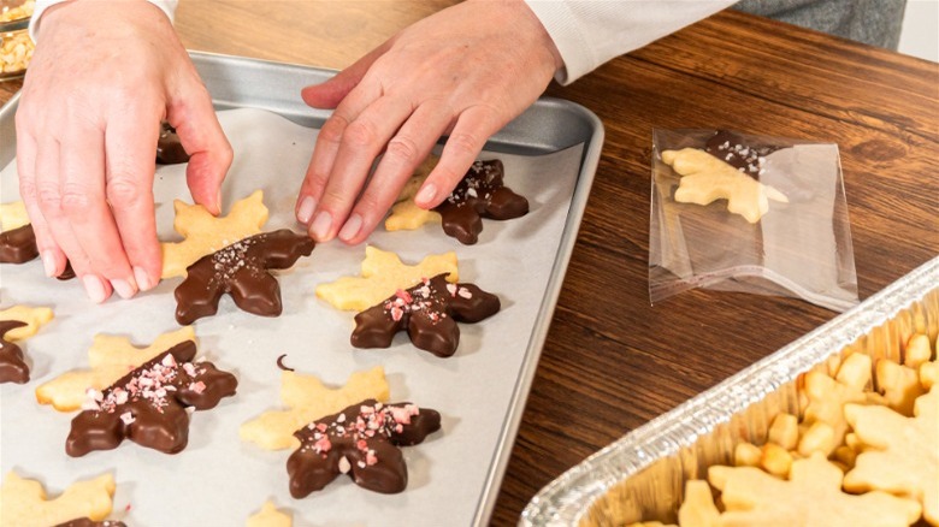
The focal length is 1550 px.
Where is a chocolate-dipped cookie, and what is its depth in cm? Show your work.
Location: (151, 404)
Endpoints: (65, 444), (230, 373)
Apparent span = sqrt((230 - 65)**2 + (444 - 373)**2) = 180 px
True span ~ 7.5 cm
Distance from the camera = focal length * true span / apparent span = 1550 * 7.5 / 180 = 64.6 cm
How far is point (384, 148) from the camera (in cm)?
74.9
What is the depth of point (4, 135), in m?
0.780
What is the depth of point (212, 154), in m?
0.726
